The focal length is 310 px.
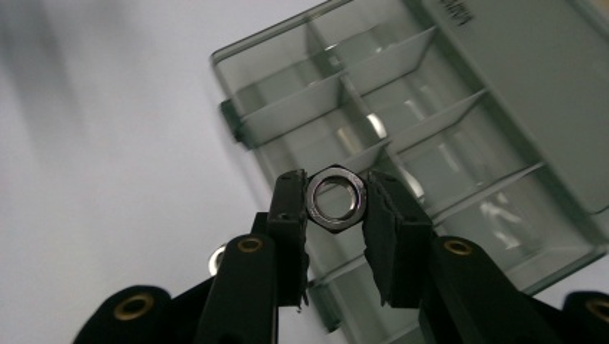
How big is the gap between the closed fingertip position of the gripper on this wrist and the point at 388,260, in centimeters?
4.3

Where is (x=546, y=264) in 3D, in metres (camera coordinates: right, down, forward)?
(0.139, 0.053, 0.178)

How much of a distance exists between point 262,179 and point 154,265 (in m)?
0.09

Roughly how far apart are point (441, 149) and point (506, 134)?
0.04 metres

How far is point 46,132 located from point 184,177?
11.6cm

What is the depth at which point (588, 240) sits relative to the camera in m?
0.17

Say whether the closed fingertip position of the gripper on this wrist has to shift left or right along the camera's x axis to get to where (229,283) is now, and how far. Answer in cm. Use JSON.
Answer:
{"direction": "left", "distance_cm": 2.2}

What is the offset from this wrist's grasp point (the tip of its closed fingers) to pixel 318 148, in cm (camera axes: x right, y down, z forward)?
(0.1, -2.2, 9.6)

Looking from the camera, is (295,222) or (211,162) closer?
(295,222)

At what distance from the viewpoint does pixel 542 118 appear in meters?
0.20

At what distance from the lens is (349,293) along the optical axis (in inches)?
7.16

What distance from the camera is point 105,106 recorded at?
0.760 ft

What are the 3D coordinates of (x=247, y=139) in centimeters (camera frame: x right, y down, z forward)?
(-3.3, -1.9, 18.2)

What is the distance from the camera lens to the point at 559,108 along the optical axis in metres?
0.20

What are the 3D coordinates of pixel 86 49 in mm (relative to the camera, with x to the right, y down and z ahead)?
(-174, -99, 249)

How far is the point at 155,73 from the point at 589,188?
0.30 metres

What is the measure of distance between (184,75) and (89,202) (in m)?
0.11

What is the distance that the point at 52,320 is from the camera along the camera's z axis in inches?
7.49

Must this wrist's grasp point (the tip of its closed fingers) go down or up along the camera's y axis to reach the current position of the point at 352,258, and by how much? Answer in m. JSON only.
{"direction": "down", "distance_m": 0.046}

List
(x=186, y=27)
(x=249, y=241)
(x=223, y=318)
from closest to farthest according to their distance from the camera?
(x=223, y=318)
(x=249, y=241)
(x=186, y=27)

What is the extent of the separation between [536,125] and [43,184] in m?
0.33

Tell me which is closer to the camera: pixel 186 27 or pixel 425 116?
pixel 425 116

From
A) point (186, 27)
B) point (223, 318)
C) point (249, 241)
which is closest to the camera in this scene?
point (223, 318)

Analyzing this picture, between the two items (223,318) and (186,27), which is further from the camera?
(186,27)

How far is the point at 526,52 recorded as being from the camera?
8.31 inches

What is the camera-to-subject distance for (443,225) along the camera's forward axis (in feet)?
0.62

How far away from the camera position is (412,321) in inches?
6.91
